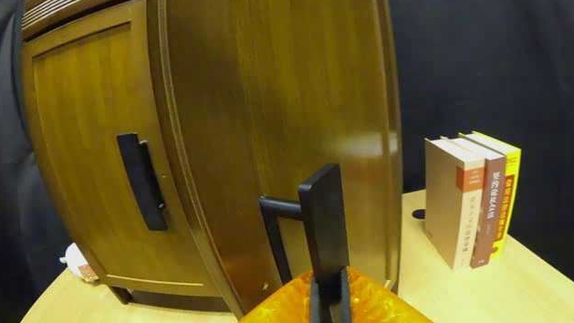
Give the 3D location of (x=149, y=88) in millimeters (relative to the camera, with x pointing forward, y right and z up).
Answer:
(337, -180, 100)

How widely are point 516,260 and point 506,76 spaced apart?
770 millimetres

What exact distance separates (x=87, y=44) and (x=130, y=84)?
0.107 meters

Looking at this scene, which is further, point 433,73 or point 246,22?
point 433,73

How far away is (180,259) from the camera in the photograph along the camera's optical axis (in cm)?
43.8

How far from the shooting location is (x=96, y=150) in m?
0.365

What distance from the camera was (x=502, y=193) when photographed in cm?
41.9

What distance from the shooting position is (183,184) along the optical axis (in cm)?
13.9

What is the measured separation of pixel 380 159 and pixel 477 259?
0.392 m

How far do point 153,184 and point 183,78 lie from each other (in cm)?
28.1

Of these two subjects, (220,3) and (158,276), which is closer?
(220,3)

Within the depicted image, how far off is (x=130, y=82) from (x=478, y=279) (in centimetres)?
70.9

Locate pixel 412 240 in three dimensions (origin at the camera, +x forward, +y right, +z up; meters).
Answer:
(0.662, 0.304, -0.232)

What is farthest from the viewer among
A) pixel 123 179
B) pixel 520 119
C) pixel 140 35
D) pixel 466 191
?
pixel 520 119

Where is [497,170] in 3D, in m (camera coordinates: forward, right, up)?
(0.406, 0.355, -0.026)

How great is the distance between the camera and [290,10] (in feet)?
0.574

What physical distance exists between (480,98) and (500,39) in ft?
0.924

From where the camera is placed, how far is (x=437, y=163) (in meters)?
0.545

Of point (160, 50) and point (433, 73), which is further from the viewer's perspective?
point (433, 73)

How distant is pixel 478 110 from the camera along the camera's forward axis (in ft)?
2.816

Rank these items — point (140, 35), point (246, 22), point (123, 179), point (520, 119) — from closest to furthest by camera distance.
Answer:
point (246, 22), point (140, 35), point (123, 179), point (520, 119)

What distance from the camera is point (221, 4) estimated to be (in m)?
0.130

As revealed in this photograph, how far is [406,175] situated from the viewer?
949mm
